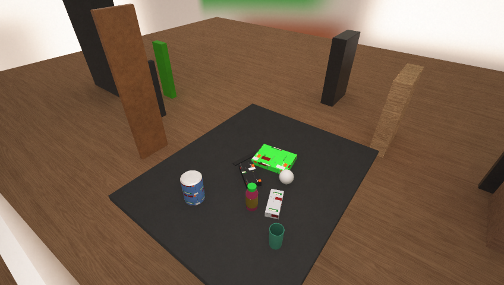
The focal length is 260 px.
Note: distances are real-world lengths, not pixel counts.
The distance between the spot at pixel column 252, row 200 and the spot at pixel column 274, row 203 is 8.3 centimetres.
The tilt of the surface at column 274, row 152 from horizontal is 0°.
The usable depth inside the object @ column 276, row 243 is 6.8 centimetres.
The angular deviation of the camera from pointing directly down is 53°.
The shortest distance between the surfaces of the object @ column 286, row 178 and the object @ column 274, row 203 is 4.2 centimetres.
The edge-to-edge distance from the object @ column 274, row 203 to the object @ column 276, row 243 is 7.1 centimetres.
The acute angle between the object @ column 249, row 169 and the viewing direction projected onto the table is 17°.
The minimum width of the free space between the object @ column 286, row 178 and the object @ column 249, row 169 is 7.1 centimetres.
